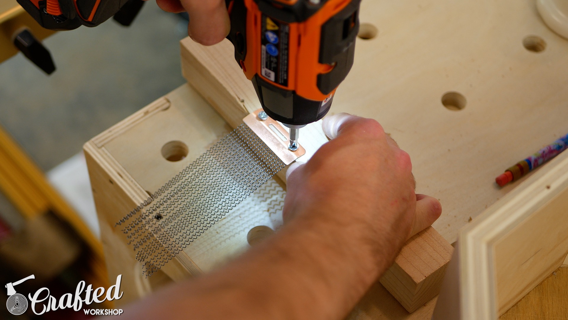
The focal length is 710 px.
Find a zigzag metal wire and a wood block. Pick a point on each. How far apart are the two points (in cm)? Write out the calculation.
Zigzag metal wire: at (198, 197), depth ≈ 52.2 cm
Wood block: at (242, 99), depth ≈ 54.7 cm
Difference across the image ≈ 8.0 cm
Depth difference = 54.7 - 52.2 = 2.5 cm
Straight-line distance = √(difference across the image² + depth difference²) = √(8.0² + 2.5²) = 8.4 cm
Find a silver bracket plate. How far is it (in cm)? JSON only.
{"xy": [273, 137], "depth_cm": 53.2}
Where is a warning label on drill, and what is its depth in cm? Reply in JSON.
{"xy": [274, 50], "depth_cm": 43.1}
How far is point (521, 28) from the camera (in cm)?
61.7
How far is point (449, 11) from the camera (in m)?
0.625
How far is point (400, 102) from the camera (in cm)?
57.0
